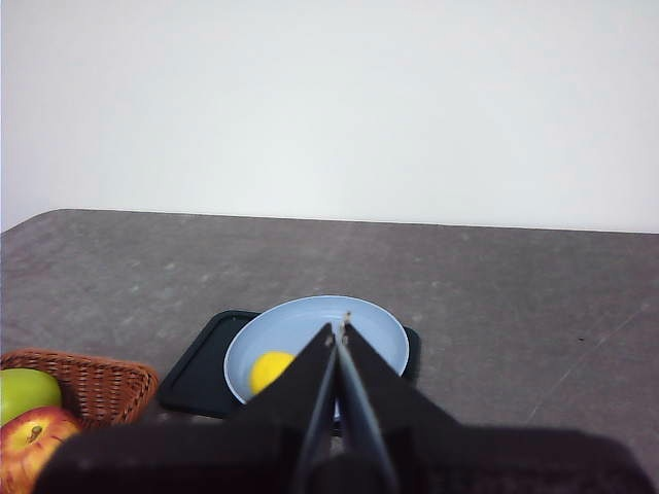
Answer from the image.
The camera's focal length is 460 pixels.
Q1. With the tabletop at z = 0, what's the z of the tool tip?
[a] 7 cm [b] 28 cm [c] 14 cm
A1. [b]

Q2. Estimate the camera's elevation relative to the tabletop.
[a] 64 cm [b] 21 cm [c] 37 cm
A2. [c]

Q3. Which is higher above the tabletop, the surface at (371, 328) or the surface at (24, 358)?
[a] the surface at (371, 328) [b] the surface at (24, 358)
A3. [b]

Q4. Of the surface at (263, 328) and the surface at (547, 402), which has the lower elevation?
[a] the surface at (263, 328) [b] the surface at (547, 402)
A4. [b]

